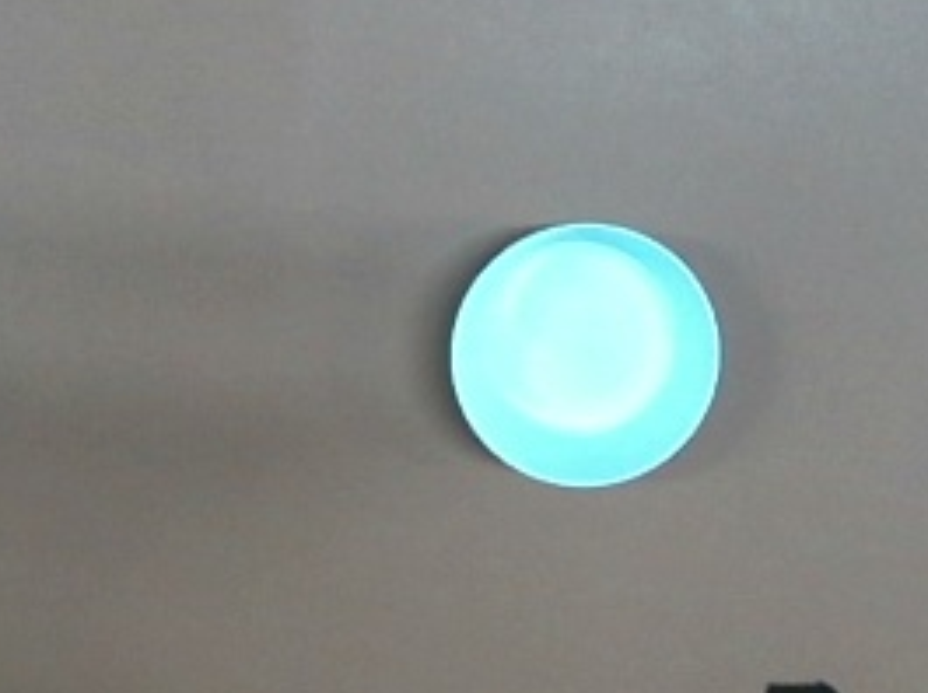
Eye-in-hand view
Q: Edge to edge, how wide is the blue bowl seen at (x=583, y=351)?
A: 12.1 cm
